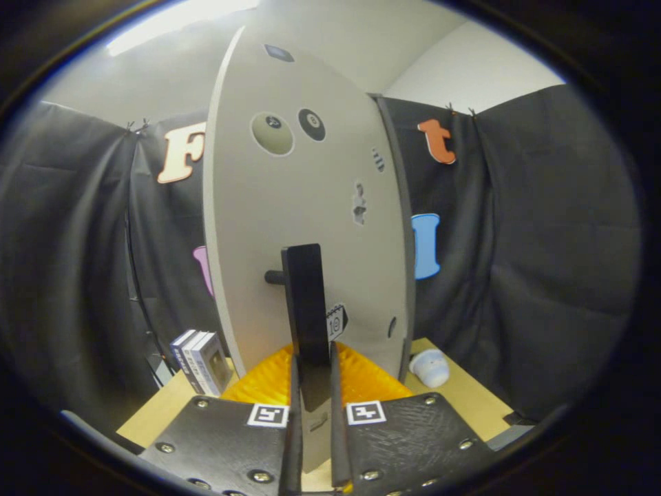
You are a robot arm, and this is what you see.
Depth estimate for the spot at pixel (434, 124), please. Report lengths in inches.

The spot at pixel (434, 124) sits about 14.0 in away.

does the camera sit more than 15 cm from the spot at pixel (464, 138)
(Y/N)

Y

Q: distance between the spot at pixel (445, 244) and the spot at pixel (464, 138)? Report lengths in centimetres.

Around 27.6 cm.

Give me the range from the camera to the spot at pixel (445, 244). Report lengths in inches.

About 14.5 in from the camera.

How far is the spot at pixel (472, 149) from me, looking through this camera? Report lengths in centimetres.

Looks like 37.1 cm.

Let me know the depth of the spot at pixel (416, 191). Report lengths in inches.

13.7 in from the camera.

